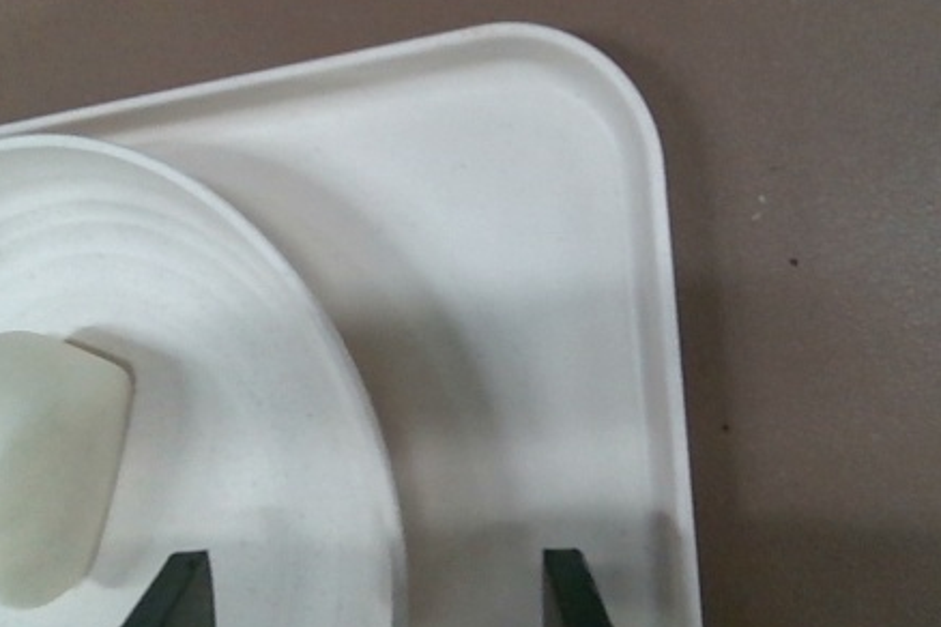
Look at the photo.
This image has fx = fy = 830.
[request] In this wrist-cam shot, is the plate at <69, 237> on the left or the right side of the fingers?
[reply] Left
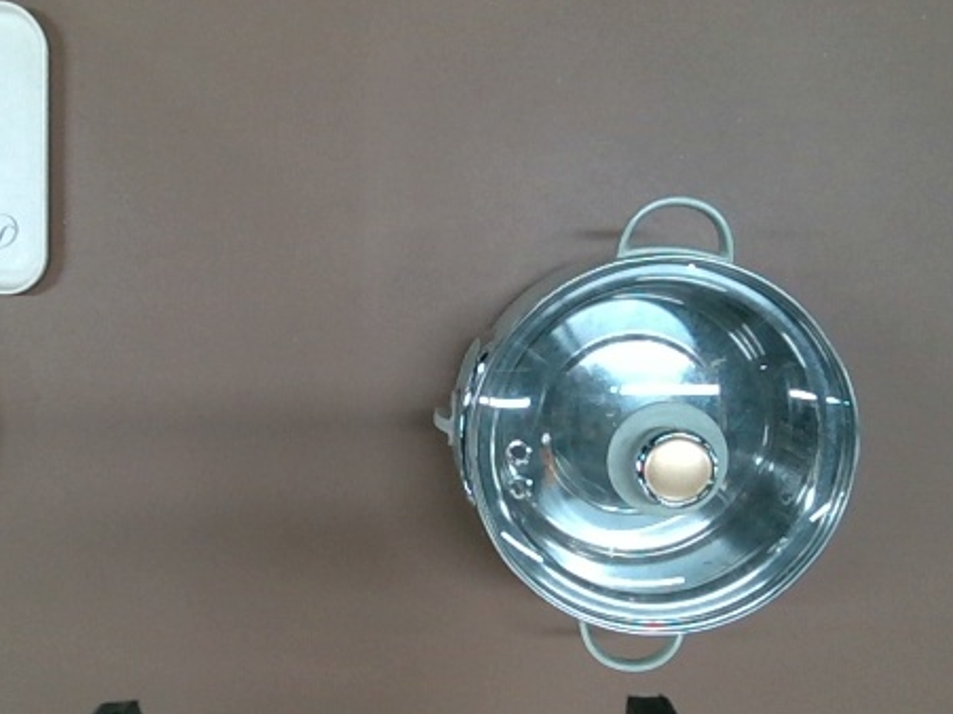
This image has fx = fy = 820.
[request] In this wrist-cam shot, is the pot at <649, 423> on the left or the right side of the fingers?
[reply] Right
